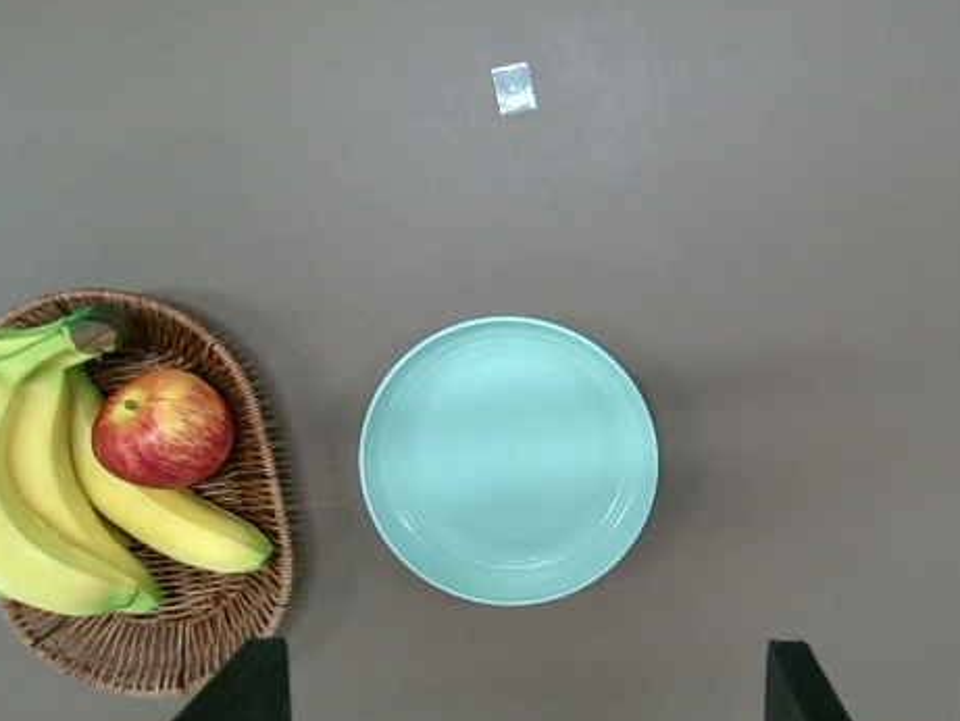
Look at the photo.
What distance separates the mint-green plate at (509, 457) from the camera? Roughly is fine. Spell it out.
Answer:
Fifty-five centimetres
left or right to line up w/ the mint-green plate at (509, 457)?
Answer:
Left
